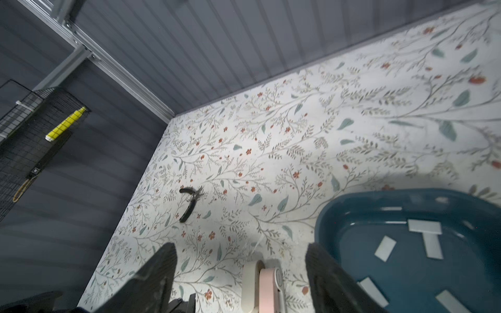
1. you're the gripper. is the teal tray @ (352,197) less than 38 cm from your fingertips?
Yes.
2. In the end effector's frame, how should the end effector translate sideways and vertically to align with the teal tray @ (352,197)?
Right by 13.8 cm, then down by 5.5 cm.
